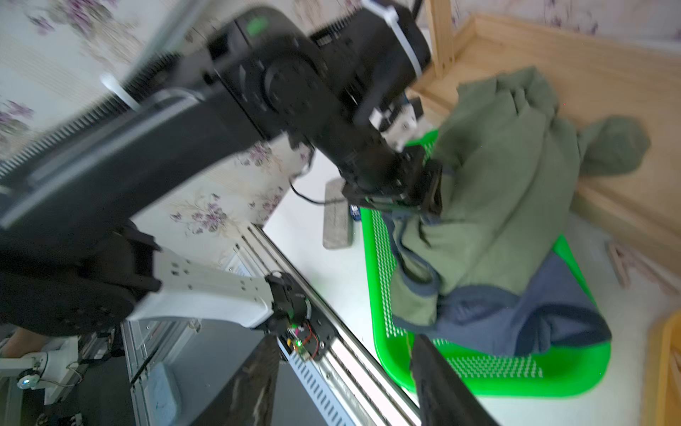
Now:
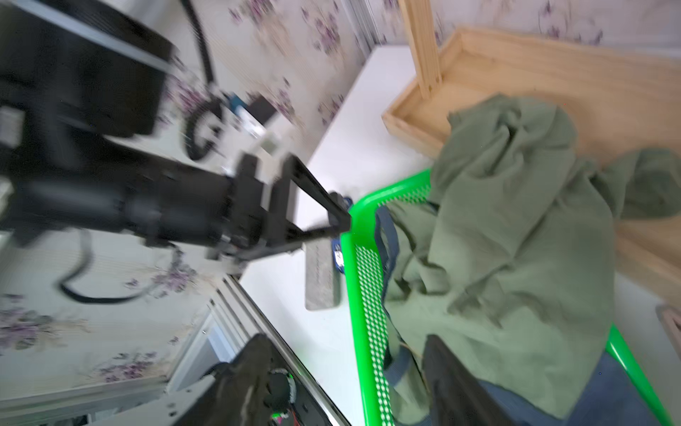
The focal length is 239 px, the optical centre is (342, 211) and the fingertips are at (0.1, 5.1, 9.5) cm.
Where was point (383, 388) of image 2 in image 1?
[387, 295]
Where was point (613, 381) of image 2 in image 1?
[556, 270]
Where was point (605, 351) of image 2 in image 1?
[552, 251]
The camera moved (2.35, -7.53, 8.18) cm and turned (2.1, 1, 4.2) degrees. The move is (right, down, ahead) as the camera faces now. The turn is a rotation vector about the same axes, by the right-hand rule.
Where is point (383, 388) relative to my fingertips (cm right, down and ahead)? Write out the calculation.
Match in image 1: (387, 295)
Lens distortion: small
Without the rotation = (387, 295) rotated by (-2.1, -1, -4.2) degrees = (390, 301)
Disparity in y = 301 − 388 = -87 px
Pixels from centre = 301 − 211 = 90 px
Depth = (focal length × move down − pixels from centre × move ahead) ÷ disparity = (239 × (-7.53) − 90 × 8.18) ÷ (-87) = (-1799.67 − 736.2) ÷ (-87) = -2535.87 ÷ (-87) = 29.1 cm
Right of the camera ≈ 4.9 cm
Down from the camera ≈ 20.0 cm
Offset = (right, down, depth) − fingertips = (4.9, 20.0, 29.1) − (0.1, 5.1, 9.5) = (4.8, 14.9, 19.6) cm
Between the fingers? no
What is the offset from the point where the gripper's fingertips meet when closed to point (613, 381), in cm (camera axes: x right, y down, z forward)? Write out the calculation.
Match in image 1: (556, 270)
Lens distortion: small
Without the rotation = (556, 270) rotated by (-2.1, -1, -4.2) degrees = (554, 263)
Disparity in y = 263 − 381 = -118 px
Pixels from centre = 263 − 211 = 52 px
Depth = (focal length × move down − pixels from centre × move ahead) ÷ disparity = (239 × (-7.53) − 52 × 8.18) ÷ (-118) = (-1799.67 − 425.36) ÷ (-118) = -2225.03 ÷ (-118) = 18.9 cm
Right of the camera ≈ 21.5 cm
Down from the camera ≈ 12.6 cm
Offset = (right, down, depth) − fingertips = (21.5, 12.6, 18.9) − (0.1, 5.1, 9.5) = (21.4, 7.5, 9.4) cm
Between the fingers? no
